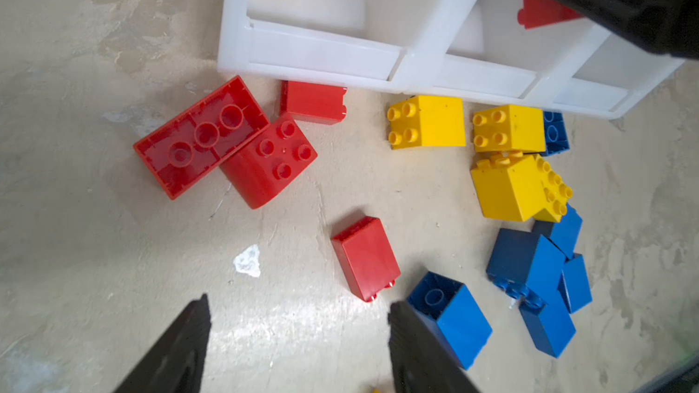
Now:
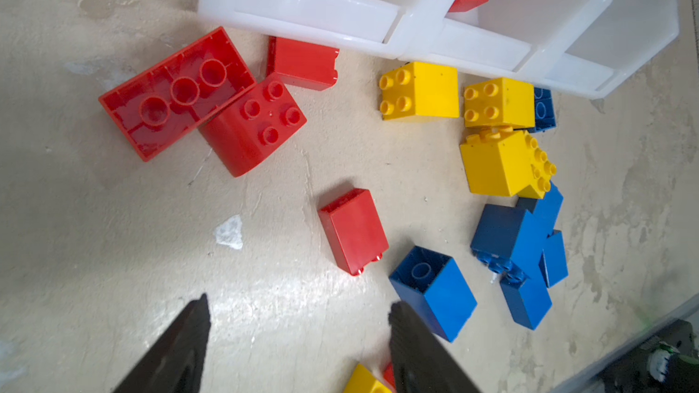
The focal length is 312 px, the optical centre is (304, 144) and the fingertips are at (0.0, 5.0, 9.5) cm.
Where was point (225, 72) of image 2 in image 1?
[242, 115]
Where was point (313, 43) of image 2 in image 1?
[322, 83]
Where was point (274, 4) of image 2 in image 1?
[285, 54]
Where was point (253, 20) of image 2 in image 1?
[266, 68]
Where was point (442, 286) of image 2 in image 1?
[455, 312]
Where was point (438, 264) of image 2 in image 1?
[451, 290]
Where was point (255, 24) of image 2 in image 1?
[268, 72]
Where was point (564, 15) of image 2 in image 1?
[568, 42]
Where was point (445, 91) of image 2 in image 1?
[450, 122]
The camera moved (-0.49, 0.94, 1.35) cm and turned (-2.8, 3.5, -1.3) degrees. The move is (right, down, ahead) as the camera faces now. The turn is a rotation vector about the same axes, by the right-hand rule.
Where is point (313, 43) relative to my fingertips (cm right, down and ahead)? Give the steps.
Same point in image 1: (322, 83)
Lens distortion: small
With the camera's turn undone = (322, 83) rotated by (2.8, -3.5, 1.3) degrees = (305, 67)
Parallax in y = 67 - 43 = 24 px
Pixels from centre = 67 - 144 = -77 px
Depth = (focal length × move down - pixels from centre × move ahead) / parallax = (312 × 0.94 - (-77) × 1.35) / 24 = (293.28 - (-103.95)) / 24 = 397.23 / 24 = 16.6 cm
Right of the camera ≈ 0.5 cm
Down from the camera ≈ -5.0 cm
From the fingertips = (right, down, depth) - fingertips = (0.5, -5.0, 16.6) - (0.0, 5.0, 9.5) = (0.5, -10.0, 7.1) cm
Between the fingers? no
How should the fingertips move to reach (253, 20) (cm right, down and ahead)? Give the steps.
Same point in image 1: (266, 68)
Lens distortion: small, but non-square pixels can throw off triangulation
Depth by eye ≈ 14.9 cm
Right of the camera ≈ -2.4 cm
Down from the camera ≈ -5.5 cm
From the fingertips = (right, down, depth) - fingertips = (-2.4, -5.5, 14.9) - (0.0, 5.0, 9.5) = (-2.4, -10.5, 5.4) cm
Between the fingers? no
